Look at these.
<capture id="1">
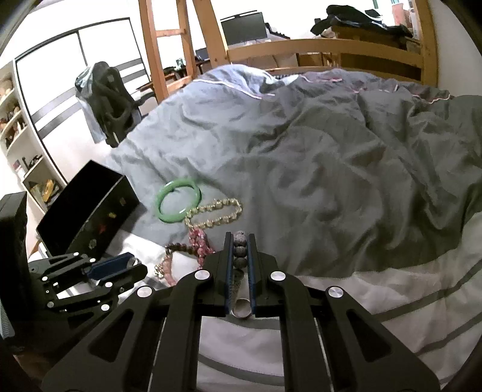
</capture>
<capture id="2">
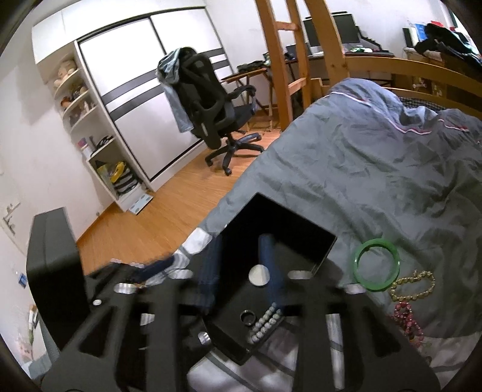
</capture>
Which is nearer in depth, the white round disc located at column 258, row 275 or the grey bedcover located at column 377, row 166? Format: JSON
{"estimate": "white round disc"}
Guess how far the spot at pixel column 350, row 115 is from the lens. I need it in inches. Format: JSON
{"estimate_in": 14.5}
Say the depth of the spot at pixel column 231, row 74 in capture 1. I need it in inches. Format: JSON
{"estimate_in": 20.4}
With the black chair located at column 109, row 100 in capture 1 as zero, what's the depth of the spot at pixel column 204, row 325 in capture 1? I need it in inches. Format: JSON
{"estimate_in": -35.1}
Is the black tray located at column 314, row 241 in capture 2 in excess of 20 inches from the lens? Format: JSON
{"estimate": false}
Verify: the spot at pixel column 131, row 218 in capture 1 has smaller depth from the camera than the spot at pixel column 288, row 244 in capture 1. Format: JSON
{"estimate": false}
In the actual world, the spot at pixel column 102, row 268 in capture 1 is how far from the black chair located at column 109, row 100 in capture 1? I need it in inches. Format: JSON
{"estimate_in": 58.6}
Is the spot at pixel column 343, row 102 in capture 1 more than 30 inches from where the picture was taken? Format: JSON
{"estimate": false}
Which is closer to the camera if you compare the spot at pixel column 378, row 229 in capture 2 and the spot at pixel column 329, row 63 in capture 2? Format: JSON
{"estimate": "spot at pixel column 378, row 229 in capture 2"}
